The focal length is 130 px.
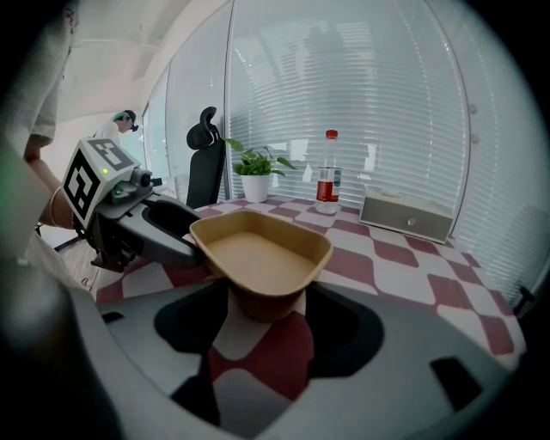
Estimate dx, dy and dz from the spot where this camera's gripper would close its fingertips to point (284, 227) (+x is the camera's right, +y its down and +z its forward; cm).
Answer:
(2.3, -4.5, 3.7)

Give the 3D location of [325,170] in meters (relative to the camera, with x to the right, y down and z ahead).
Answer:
(0.140, -0.128, 0.307)

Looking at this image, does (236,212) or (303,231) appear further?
(236,212)

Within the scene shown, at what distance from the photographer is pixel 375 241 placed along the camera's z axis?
0.207 metres

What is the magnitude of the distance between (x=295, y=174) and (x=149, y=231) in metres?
0.517

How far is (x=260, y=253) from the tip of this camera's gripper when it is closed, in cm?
4.1

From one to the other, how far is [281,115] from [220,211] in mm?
464

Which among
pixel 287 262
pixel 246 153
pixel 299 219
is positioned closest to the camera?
pixel 287 262

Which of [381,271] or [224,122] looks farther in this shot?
[224,122]

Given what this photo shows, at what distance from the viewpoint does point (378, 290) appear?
0.111m

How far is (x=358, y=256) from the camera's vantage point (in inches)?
6.84

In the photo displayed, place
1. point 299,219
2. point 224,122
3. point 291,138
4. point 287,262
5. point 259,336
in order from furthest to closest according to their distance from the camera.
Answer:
point 224,122 > point 291,138 > point 299,219 > point 287,262 > point 259,336

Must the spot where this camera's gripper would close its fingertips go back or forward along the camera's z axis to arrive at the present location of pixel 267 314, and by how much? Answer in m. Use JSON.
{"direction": "back", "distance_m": 0.021}

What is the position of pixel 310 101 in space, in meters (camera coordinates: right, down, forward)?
(0.150, -0.445, 0.375)

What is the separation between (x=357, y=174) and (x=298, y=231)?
16.15 inches

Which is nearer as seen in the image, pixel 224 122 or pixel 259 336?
pixel 259 336

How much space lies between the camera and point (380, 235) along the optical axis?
22.5 cm

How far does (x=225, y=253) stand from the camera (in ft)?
0.558

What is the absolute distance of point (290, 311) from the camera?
3.79 inches

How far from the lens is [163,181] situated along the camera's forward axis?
129.0cm

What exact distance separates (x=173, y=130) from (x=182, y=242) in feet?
4.794

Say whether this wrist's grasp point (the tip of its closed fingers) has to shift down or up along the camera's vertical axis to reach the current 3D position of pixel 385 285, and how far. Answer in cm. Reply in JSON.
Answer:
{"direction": "down", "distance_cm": 2.5}

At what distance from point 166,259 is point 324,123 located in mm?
566

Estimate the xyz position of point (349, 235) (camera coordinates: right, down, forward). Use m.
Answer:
(0.156, 0.031, 0.234)

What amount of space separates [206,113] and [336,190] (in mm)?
578

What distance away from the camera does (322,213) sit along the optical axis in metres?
0.350

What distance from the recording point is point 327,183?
31.4 cm
